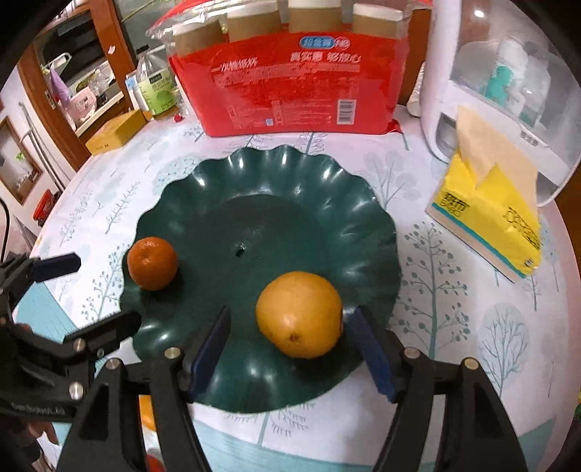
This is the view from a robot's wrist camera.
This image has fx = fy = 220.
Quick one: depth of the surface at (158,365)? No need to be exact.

64 mm.

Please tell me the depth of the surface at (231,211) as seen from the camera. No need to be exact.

205 mm.

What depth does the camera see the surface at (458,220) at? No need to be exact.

164 mm.

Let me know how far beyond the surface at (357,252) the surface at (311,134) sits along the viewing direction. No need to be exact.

104 mm.

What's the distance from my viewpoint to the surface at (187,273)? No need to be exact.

180 mm.

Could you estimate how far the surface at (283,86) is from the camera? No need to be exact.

204 mm.

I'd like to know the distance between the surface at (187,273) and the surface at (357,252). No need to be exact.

145 mm.

